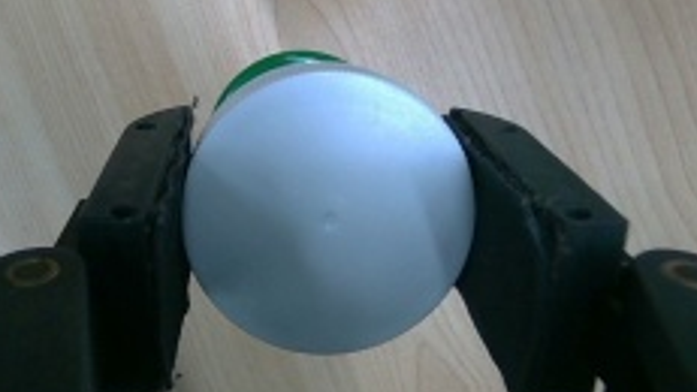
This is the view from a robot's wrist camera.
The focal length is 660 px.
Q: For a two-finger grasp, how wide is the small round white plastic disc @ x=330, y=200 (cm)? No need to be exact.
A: 4 centimetres
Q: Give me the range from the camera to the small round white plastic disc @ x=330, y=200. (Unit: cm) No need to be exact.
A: 8 centimetres
